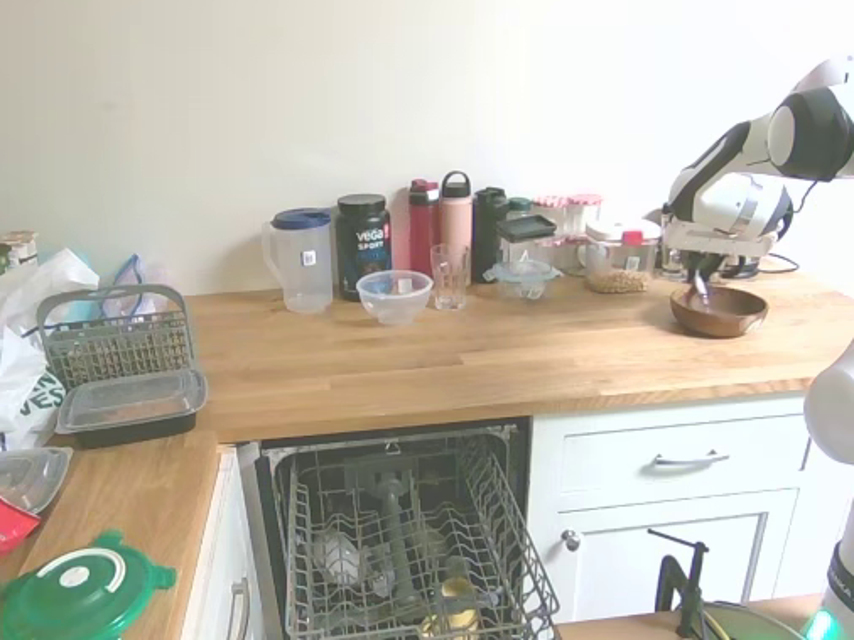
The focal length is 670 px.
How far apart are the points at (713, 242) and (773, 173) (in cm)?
36.2
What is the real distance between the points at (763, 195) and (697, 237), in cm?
20.3
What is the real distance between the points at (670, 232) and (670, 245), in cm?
3.6
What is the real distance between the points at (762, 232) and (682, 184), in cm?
15.1
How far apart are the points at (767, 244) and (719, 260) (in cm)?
8.8
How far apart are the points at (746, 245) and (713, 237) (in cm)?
6.8
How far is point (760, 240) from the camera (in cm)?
127.4
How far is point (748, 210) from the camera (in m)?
1.098
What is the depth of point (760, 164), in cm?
94.9
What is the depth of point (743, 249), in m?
1.293
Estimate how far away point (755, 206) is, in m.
1.094
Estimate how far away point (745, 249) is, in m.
1.293
